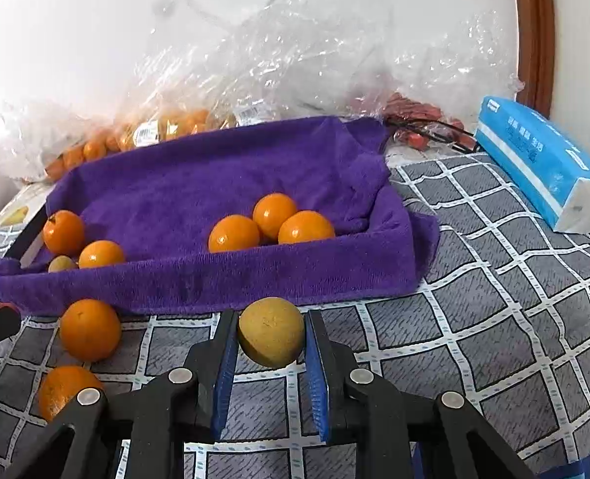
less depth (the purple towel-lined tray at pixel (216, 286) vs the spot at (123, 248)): The purple towel-lined tray at pixel (216, 286).
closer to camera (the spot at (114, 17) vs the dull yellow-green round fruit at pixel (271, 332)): The dull yellow-green round fruit at pixel (271, 332).
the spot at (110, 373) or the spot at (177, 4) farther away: The spot at (177, 4).
